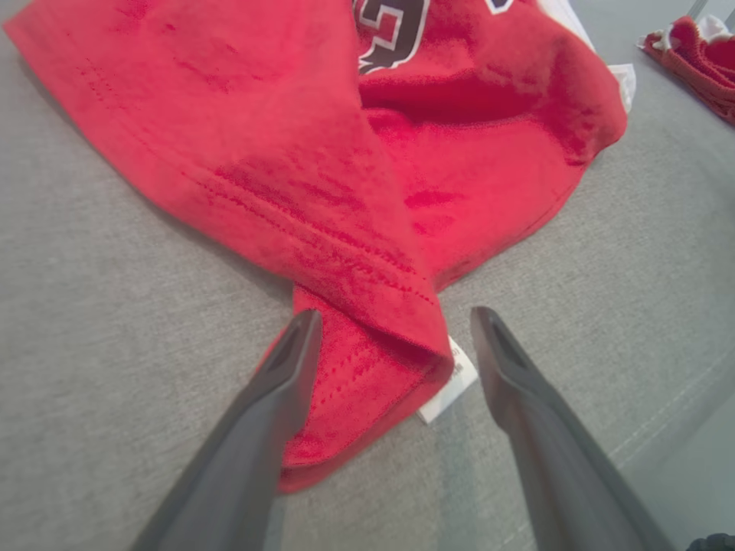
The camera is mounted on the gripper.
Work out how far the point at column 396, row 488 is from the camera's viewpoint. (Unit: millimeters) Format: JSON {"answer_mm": 106}
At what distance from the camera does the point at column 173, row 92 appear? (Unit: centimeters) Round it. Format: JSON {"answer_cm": 15}
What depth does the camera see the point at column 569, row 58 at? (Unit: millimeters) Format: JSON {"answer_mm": 163}
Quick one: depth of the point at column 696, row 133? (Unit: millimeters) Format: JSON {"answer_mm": 265}
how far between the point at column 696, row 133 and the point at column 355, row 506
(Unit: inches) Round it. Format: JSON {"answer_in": 14}
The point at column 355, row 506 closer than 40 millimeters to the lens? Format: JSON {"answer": false}
